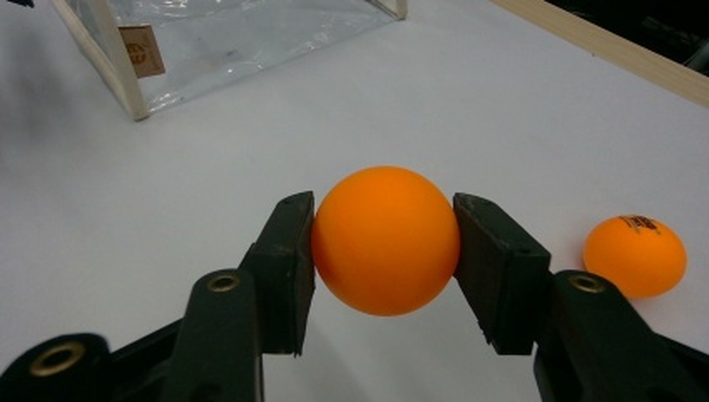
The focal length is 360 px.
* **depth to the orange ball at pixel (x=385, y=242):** 0.076 m
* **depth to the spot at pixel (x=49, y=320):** 0.168 m
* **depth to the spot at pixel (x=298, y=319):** 0.074 m
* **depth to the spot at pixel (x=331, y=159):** 0.233 m
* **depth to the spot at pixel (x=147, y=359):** 0.064 m
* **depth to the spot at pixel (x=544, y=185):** 0.227 m
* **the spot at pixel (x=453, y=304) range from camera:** 0.180 m
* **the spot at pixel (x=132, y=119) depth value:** 0.247 m
